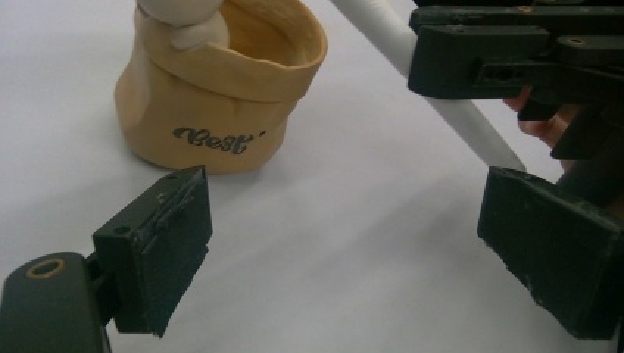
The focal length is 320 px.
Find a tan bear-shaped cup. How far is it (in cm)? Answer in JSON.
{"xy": [209, 93], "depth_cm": 12.1}
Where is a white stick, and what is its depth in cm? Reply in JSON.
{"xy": [371, 15], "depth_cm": 10.1}
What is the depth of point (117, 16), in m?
0.207
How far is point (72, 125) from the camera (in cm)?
15.1
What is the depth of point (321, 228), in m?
0.180
